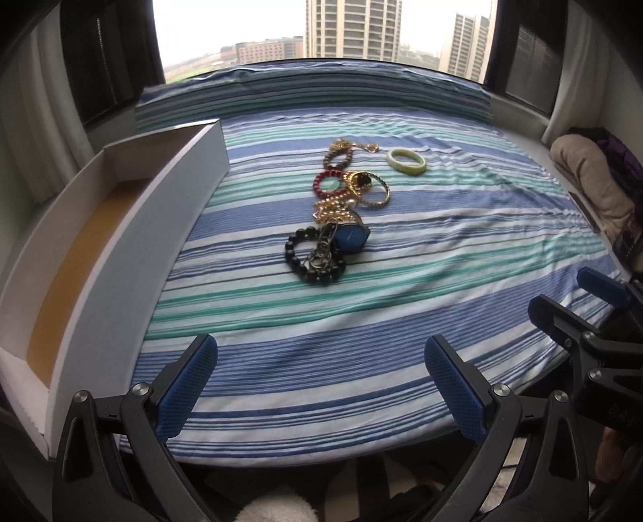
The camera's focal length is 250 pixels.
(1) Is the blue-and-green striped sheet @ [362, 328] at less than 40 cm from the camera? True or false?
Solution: true
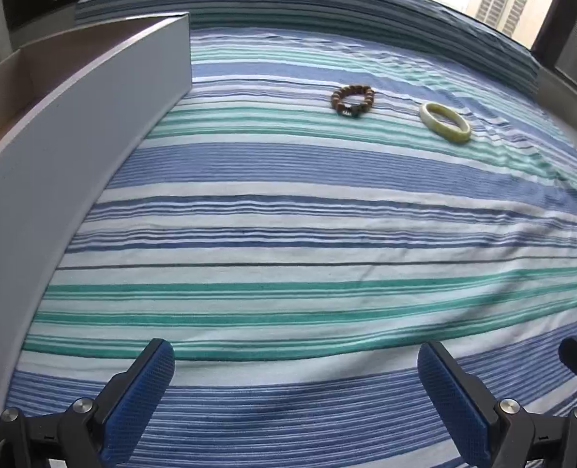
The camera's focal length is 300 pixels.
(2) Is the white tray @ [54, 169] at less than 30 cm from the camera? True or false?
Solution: true
